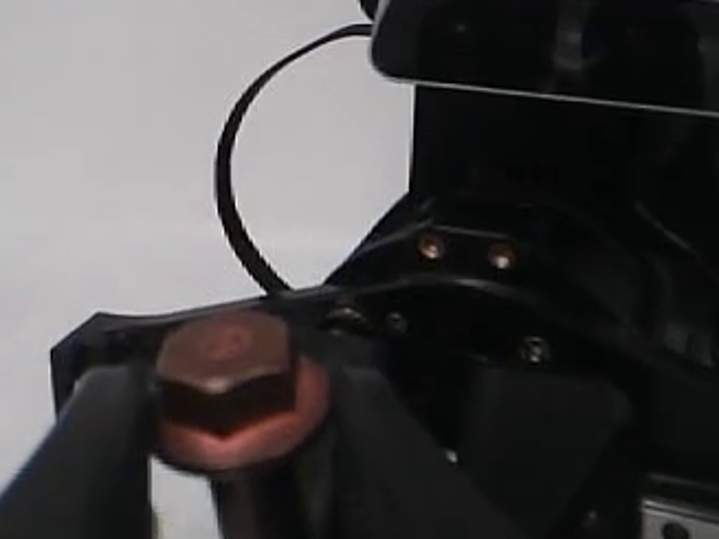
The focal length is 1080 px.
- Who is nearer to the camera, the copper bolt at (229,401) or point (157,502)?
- the copper bolt at (229,401)
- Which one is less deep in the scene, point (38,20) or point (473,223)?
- point (473,223)
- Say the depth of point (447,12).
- 0.195 m
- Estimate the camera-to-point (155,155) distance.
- 0.762 m
